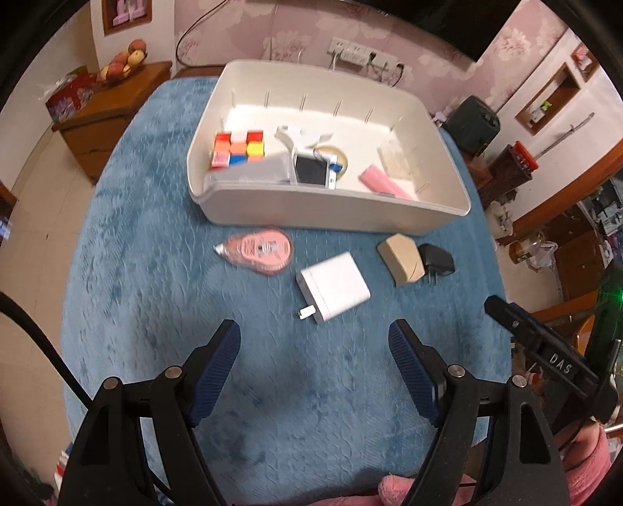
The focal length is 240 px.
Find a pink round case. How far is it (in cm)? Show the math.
Pixel: (261, 251)
Edge pixels: (227, 260), (292, 247)
Apparent size = √((292 − 227)² + (260 − 247)²) = 66 px
Real size ≈ 6.6 cm
Distance from the camera = focal length × real size ÷ apparent size = 240 × 6.6 ÷ 66 = 24.0 cm
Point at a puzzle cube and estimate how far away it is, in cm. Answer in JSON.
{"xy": [237, 150], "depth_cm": 21.5}
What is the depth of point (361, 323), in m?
0.244
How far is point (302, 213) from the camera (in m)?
0.225
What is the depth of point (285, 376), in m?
0.207
